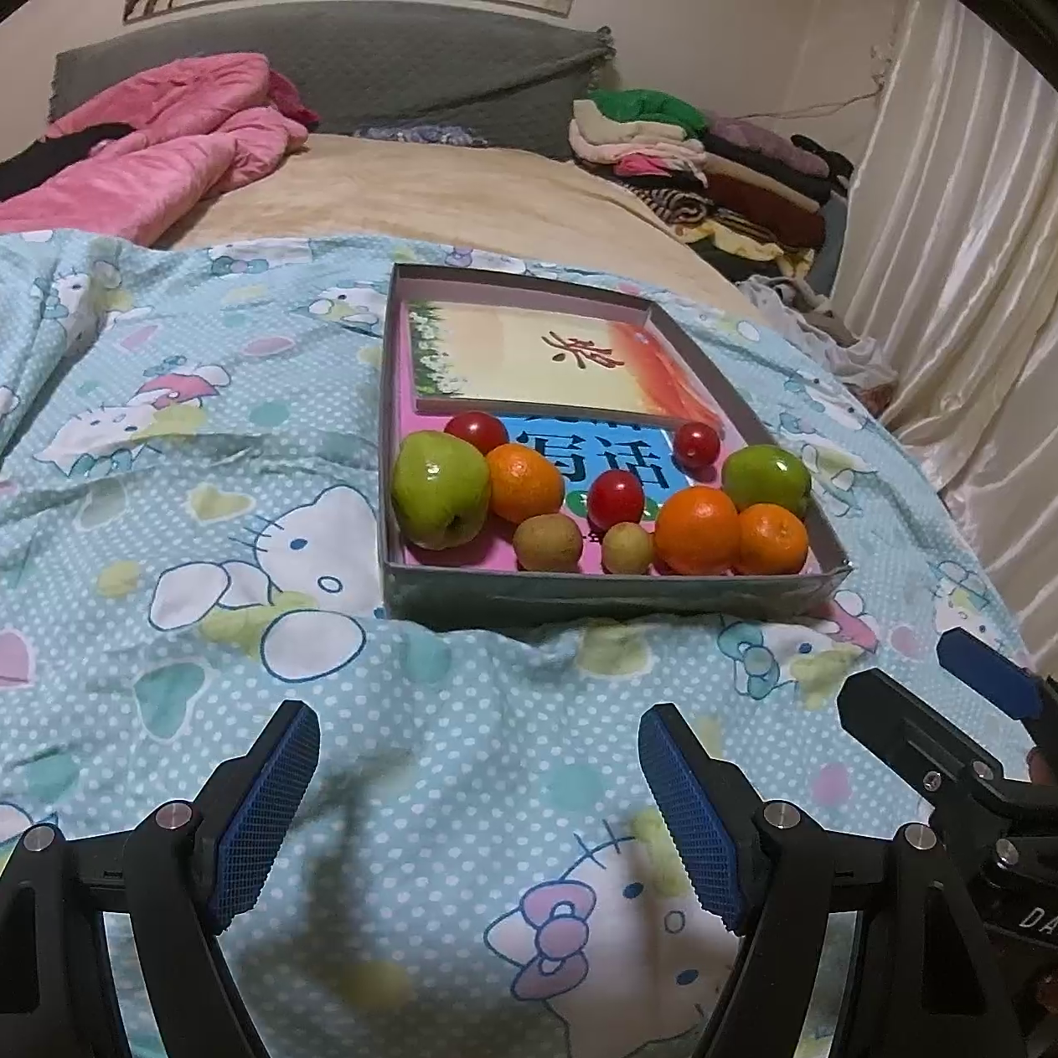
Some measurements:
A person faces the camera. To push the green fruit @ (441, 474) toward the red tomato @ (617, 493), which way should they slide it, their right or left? Left
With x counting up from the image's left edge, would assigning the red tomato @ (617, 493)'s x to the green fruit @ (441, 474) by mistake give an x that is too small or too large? Too large
